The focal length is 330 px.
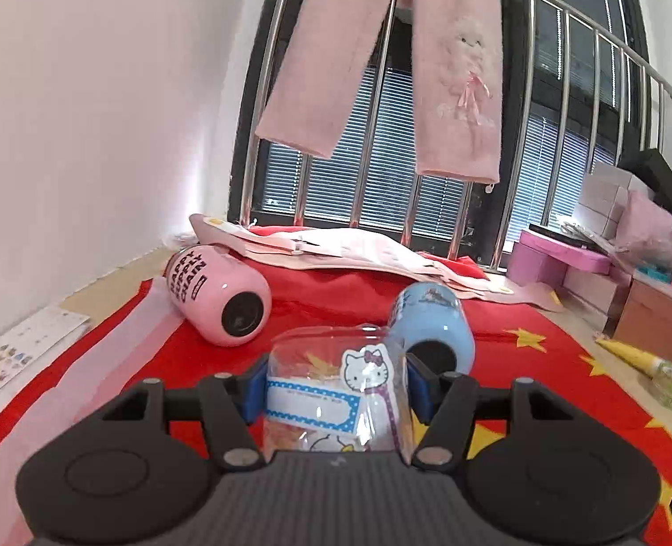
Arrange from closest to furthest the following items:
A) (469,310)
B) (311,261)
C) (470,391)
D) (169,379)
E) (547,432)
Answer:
(547,432) < (470,391) < (169,379) < (469,310) < (311,261)

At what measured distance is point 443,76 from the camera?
600 millimetres

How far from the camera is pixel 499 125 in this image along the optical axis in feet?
2.139

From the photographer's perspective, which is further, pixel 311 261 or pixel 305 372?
pixel 311 261

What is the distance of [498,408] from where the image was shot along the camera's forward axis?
91mm

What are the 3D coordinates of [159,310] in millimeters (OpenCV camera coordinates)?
(-207, 43, 346)

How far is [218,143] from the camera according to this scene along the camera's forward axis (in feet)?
2.645

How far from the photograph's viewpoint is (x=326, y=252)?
23.65 inches

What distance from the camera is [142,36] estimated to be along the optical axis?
0.347 meters

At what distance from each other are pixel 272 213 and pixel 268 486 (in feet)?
2.691

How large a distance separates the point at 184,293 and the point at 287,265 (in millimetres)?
254

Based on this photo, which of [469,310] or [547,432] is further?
[469,310]

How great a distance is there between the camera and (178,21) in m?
0.426

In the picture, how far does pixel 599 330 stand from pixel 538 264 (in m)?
0.234

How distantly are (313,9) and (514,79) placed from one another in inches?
22.43

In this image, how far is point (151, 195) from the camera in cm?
53.8

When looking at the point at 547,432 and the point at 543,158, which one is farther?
the point at 543,158

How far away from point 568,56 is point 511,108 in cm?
29.2

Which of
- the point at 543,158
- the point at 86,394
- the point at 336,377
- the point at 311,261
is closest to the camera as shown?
the point at 336,377

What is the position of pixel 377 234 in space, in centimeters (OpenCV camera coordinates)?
(9.5, -8.7, 74.3)

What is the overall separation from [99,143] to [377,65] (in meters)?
0.616

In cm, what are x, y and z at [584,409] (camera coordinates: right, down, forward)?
(26.9, 14.6, 25.9)

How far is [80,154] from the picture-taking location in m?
0.311
